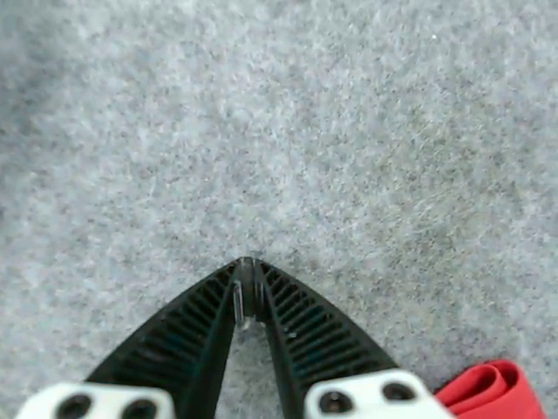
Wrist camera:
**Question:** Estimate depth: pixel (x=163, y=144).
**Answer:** Around 13.3 cm.

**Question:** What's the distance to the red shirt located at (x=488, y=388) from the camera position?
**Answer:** The camera is 14.4 cm from the red shirt located at (x=488, y=388).

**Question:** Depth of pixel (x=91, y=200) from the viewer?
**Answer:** It's roughly 13.3 cm from the lens.

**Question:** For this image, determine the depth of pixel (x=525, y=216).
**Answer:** Roughly 14.6 cm from the viewpoint.

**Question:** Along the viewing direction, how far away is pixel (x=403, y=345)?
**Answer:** 14.7 cm or so.

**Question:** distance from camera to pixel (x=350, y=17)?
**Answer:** Around 13.4 cm.

